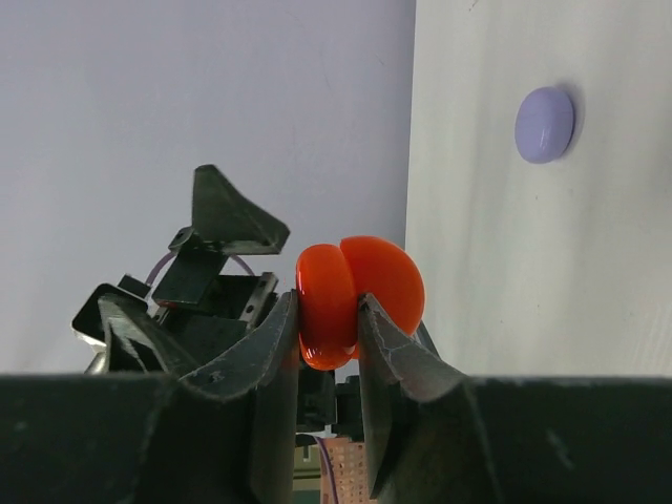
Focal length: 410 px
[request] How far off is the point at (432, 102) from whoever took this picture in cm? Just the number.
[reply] 56.9
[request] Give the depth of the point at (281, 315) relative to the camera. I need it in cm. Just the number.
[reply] 11.6
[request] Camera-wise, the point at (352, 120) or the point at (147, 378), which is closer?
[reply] point at (147, 378)
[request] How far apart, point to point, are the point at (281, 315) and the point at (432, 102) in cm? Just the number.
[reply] 52.9
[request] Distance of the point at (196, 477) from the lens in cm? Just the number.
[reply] 4.5
